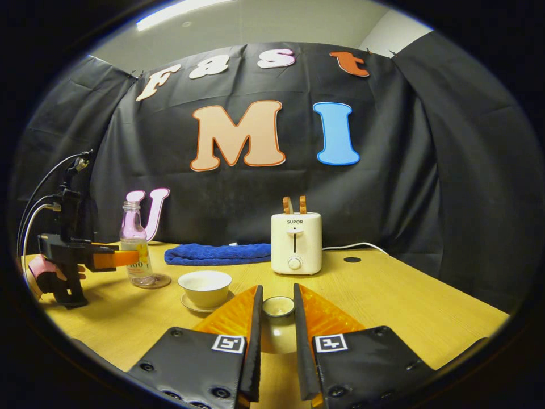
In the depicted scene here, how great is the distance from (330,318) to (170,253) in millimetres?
574

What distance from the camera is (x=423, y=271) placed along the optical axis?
0.494 meters

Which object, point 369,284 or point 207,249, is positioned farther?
point 207,249

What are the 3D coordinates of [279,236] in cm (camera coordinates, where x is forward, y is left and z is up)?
(45.6, -1.6, -9.1)

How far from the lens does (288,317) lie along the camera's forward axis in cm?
10.5

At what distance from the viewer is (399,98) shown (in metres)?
0.563

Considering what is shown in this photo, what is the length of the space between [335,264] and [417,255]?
15.85 inches

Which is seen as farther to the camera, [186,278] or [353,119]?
[353,119]

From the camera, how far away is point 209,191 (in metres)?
0.760

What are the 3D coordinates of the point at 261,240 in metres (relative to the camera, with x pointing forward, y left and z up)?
(0.763, 0.048, -0.175)

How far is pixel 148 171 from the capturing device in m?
0.792

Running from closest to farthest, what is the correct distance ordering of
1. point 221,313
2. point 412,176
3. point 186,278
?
point 221,313, point 186,278, point 412,176

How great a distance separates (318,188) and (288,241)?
0.341 metres

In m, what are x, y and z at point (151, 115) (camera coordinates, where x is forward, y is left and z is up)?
(0.794, 0.742, 0.618)

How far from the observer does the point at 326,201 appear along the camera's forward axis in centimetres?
67.9

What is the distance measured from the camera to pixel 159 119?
779mm

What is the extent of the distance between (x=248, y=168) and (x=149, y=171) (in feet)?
1.841

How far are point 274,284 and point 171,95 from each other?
1.209 m

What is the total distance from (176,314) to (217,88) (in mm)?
1049

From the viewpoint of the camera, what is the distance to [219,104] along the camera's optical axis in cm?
73.4

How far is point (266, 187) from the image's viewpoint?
733mm

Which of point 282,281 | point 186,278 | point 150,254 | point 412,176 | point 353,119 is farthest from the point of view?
point 353,119

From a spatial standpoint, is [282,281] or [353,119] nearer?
[282,281]
